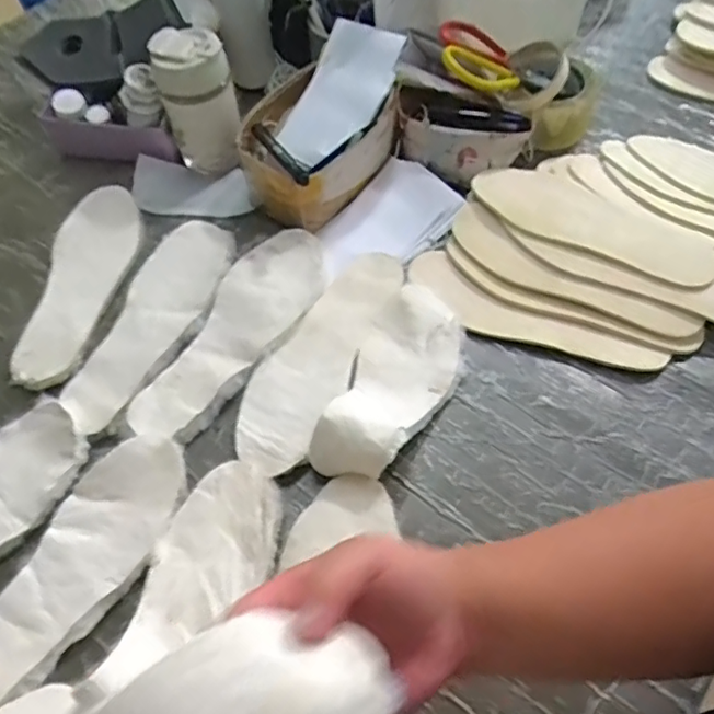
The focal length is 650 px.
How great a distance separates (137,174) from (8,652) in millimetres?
535

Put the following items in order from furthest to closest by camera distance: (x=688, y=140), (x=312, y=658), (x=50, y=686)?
(x=688, y=140)
(x=50, y=686)
(x=312, y=658)

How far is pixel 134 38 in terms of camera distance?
31.72 inches

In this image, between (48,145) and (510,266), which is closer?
(510,266)

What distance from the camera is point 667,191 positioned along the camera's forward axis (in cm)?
71.9

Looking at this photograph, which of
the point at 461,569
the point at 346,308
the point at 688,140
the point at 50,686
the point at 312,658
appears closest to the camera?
the point at 312,658

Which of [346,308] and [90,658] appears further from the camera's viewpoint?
[346,308]

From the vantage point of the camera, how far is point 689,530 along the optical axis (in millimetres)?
333

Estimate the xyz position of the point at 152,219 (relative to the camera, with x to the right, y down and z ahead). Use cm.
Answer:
(-24.2, -16.3, 77.4)

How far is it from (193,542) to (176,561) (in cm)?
1.9

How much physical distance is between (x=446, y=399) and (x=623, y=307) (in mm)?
203

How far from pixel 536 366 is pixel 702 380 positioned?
15.5cm

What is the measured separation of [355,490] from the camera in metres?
0.573

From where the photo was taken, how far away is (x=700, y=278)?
2.118 feet

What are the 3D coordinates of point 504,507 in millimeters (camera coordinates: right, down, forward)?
(129, 131, 570)

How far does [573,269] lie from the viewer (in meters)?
0.667

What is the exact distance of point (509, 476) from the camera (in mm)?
587

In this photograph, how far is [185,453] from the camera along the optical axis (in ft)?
2.029

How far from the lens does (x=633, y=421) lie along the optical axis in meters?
0.608

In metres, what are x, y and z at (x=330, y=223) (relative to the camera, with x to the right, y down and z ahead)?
(-0.031, -0.156, 0.767)

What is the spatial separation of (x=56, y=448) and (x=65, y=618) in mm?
152

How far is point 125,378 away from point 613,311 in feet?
1.602
